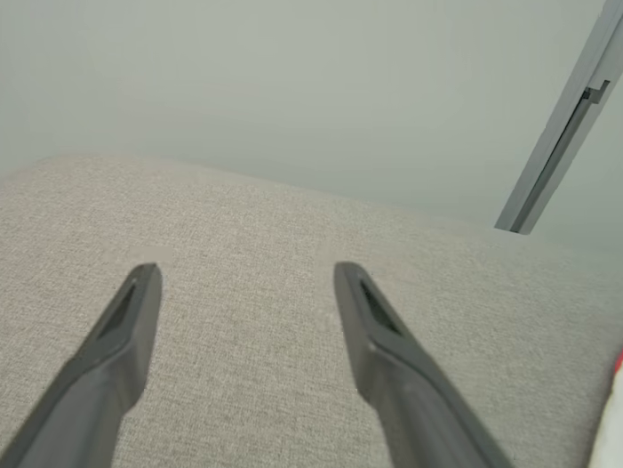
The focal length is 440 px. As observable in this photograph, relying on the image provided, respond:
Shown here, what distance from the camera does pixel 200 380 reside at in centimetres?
21.2

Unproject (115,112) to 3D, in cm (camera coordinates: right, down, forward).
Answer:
(-33.2, -20.7, 70.4)

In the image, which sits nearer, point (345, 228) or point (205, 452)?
point (205, 452)

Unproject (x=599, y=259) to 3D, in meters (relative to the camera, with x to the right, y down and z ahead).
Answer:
(0.284, 0.025, 0.459)

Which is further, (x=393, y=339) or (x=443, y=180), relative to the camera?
(x=443, y=180)

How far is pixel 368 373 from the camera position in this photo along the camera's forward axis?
0.270 feet

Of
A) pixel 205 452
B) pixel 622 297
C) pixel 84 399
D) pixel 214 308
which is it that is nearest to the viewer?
pixel 84 399

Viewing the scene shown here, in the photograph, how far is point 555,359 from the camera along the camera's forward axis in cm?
28.8

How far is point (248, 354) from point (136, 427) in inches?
2.72

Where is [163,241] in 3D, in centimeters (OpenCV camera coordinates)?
(-10.8, 0.5, 30.9)

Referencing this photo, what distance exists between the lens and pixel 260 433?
0.645 feet

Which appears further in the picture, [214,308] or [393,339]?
[214,308]

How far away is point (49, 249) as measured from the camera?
279 millimetres

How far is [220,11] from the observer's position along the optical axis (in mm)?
630

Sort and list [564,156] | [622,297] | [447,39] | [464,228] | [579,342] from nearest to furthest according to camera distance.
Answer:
[579,342], [622,297], [464,228], [447,39], [564,156]

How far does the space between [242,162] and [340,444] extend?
59.7 cm

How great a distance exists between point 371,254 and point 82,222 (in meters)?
0.228

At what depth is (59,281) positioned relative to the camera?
9.97 inches

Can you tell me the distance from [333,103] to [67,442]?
2.230 ft

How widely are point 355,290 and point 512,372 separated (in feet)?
0.711

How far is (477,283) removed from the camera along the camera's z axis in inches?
13.78

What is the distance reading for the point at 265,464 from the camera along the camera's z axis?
186mm

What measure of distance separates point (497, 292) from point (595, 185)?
528 mm
